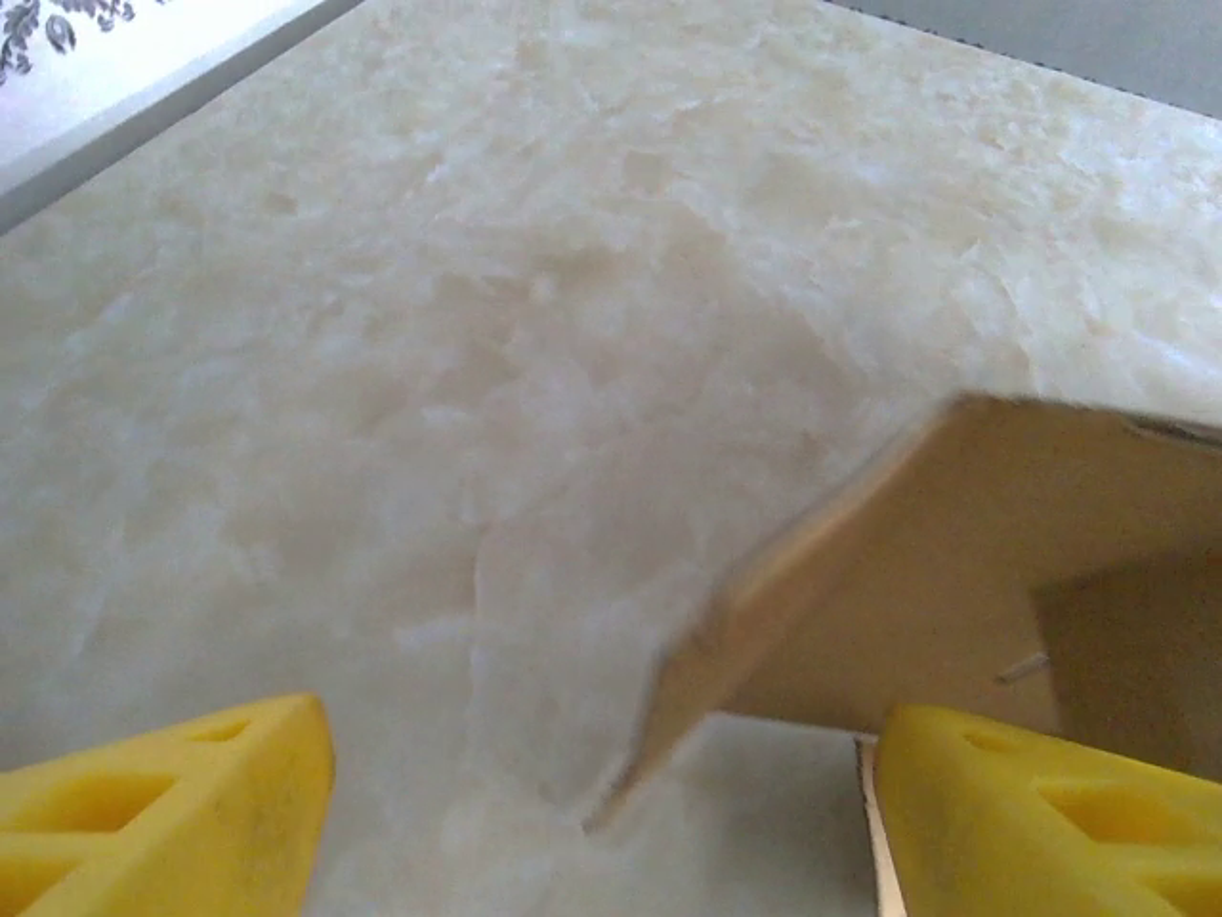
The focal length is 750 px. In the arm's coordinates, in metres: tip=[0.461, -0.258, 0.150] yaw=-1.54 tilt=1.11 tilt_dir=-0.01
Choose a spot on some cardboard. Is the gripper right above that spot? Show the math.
Cardboard: at (1016, 568)
Spot straight below the gripper: (559, 895)
Error right in the image ≈ 0.068 m
Error up in the image ≈ 0.031 m
Image right, in the arm's axes = (cos(yaw), sin(yaw)) = (cos(-1.54), sin(-1.54)) = (0.031, -1.000)
Image up, in the arm's axes = (-sin(yaw), cos(yaw)) = (1.000, 0.031)
Move = error right · image right + error up · image up = 0.068 · (0.031, -1.000) + 0.031 · (1.000, 0.031) = (0.033, -0.067) m
Target = tip + move = (0.461, -0.258) + (0.033, -0.067) = (0.494, -0.325) m
Length of the move = √(0.033² + (-0.067)²) = 0.075 m
Lined up (within 0.02 m)? 0.075 ≥ 0.02, so no
